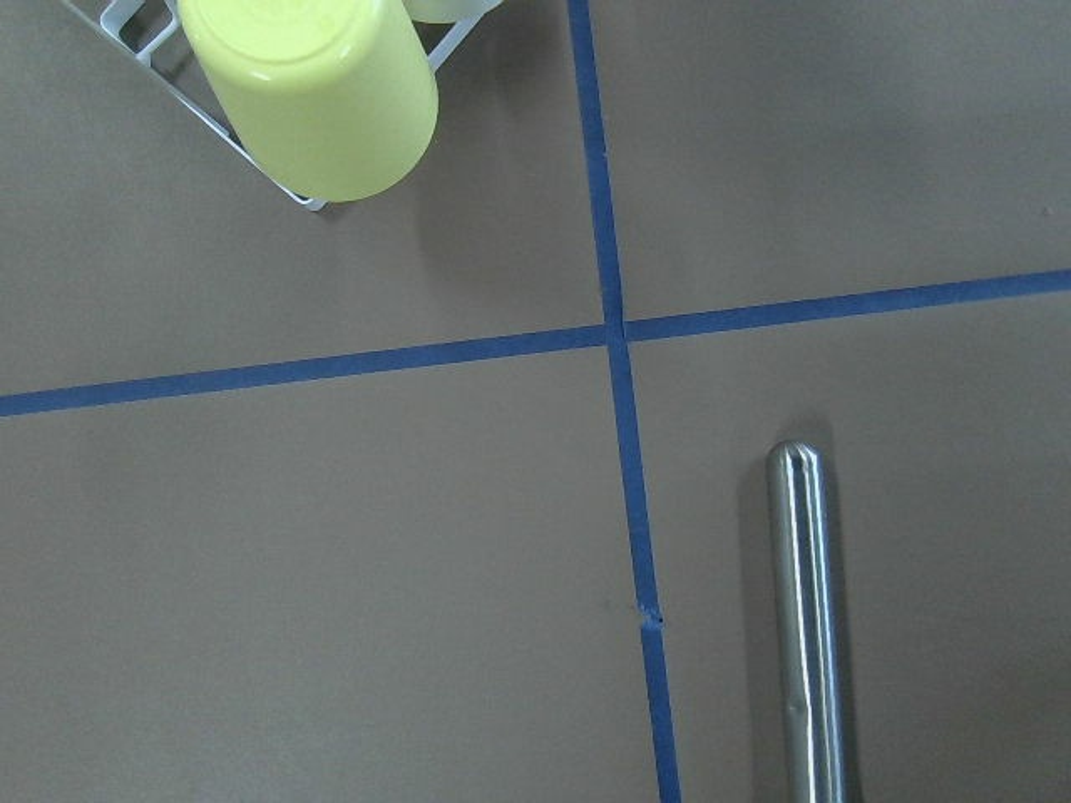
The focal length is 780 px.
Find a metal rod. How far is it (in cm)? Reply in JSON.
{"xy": [809, 670], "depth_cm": 35.2}
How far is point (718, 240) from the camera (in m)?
0.36
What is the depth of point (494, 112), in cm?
36.5
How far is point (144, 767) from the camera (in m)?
0.37
